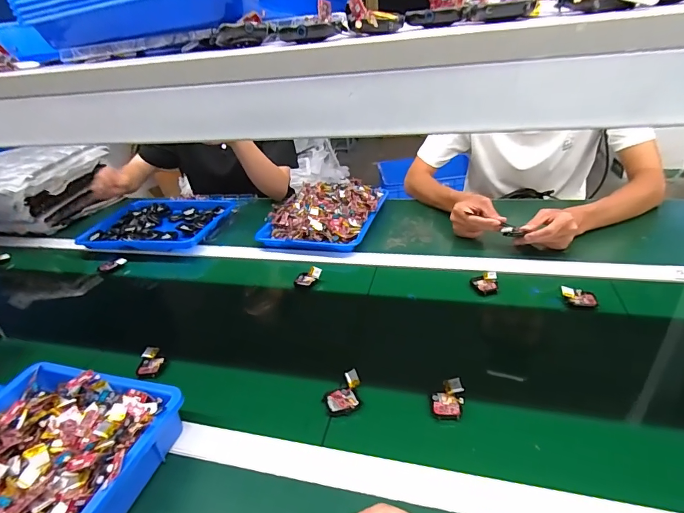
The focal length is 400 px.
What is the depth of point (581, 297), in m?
0.64
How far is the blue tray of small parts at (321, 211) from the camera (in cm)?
95.3
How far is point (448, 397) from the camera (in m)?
0.50
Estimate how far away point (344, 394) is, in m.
0.52
